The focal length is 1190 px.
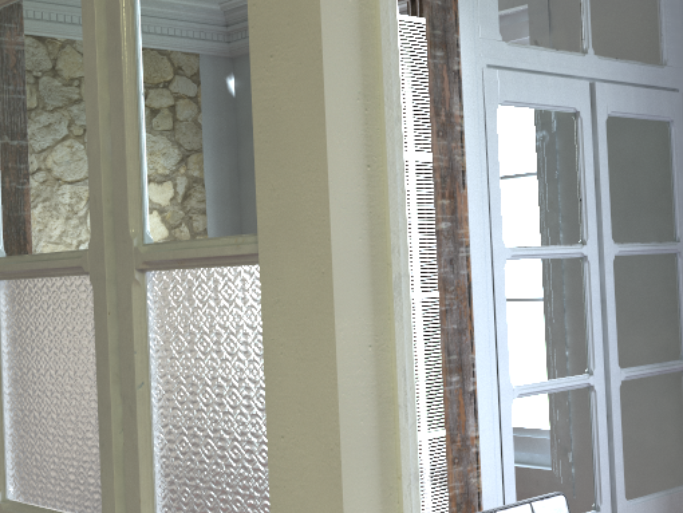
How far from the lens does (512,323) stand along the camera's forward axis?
3.66 meters

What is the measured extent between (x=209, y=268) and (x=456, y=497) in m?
1.96

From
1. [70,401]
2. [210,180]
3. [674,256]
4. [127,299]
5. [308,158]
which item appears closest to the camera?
[308,158]

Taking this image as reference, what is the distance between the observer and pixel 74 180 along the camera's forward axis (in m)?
1.97

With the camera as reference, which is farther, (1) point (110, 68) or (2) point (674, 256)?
(2) point (674, 256)

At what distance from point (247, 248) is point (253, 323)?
0.33ft

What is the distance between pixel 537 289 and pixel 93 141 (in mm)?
2128

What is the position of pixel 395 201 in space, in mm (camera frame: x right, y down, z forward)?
(63, -64, 1378)

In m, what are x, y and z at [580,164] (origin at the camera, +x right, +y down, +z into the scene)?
(0.80, -0.31, 3.90)

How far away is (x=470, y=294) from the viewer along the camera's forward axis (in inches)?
138

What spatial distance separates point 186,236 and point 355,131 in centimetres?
45

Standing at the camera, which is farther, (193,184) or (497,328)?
(497,328)

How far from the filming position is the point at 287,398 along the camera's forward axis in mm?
1393

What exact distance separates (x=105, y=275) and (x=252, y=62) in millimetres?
577

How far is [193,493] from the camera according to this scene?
1726 mm

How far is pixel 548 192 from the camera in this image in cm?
380

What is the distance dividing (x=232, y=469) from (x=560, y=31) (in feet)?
11.8

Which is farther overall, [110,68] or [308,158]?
[110,68]

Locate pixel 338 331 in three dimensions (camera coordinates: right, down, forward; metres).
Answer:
(0.00, 0.08, 1.33)

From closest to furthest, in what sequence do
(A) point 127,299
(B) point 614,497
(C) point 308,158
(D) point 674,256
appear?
(C) point 308,158, (A) point 127,299, (B) point 614,497, (D) point 674,256

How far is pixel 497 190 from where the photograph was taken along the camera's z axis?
362cm

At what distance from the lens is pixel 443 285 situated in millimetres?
3445

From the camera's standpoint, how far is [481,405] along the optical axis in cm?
354
